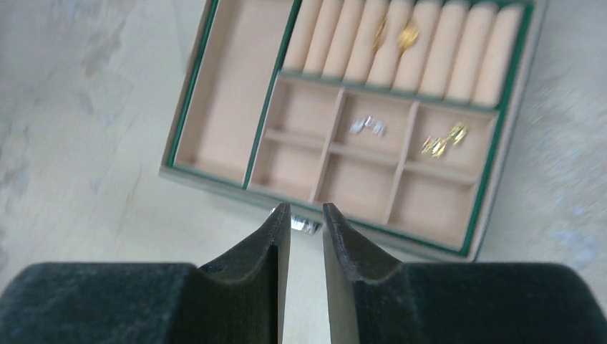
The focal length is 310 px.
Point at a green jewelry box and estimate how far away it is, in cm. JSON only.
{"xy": [266, 147], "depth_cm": 22.3}
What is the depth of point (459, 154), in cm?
19.9
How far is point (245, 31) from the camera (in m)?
0.245
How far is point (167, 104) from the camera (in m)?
0.310
